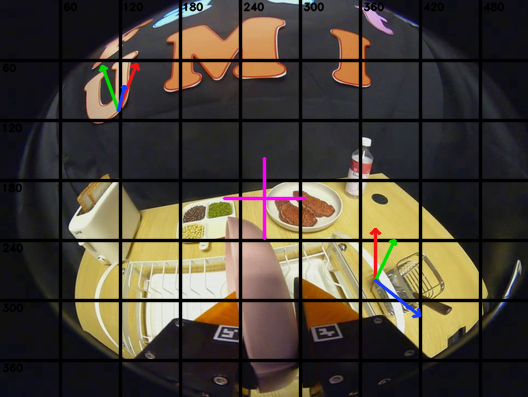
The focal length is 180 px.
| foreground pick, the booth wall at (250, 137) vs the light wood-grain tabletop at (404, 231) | the light wood-grain tabletop |
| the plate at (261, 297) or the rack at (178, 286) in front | the plate |
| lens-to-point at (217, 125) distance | 18.7 inches |
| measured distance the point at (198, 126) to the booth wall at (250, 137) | 6.3 inches |
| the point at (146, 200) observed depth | 23.3 inches |
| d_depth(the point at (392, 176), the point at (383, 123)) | 5.9 inches |
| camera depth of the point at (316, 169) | 24.0 inches |
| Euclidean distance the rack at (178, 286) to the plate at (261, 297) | 10.9 inches |
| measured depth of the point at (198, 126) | 18.4 inches |
